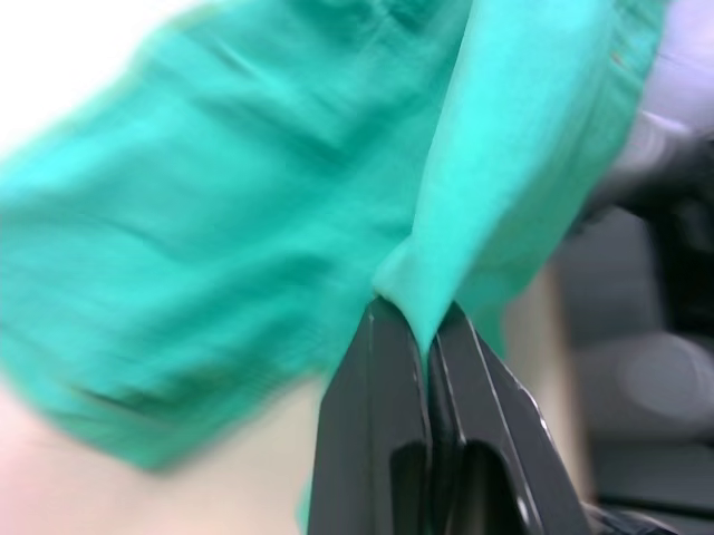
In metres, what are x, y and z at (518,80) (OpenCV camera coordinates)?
(0.029, -0.033, 0.077)

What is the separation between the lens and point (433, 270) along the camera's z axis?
7.4cm

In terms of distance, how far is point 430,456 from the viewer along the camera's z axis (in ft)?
0.19

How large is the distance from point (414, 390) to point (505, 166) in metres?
0.04

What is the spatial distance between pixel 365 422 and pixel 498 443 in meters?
0.02

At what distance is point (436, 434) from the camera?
6.2 centimetres

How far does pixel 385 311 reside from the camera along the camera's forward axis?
2.79 inches

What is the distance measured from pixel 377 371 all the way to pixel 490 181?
0.04 meters

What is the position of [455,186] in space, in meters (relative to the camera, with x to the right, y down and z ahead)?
(0.017, -0.014, 0.075)

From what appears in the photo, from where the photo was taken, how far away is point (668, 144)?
0.32 metres

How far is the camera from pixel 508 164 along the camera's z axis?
0.07 meters

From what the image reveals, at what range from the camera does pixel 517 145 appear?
0.07m

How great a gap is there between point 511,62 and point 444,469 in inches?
2.74

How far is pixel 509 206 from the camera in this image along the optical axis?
2.94 inches

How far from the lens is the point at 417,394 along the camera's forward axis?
0.203 feet

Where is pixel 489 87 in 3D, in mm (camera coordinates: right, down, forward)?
(23, -32, 77)
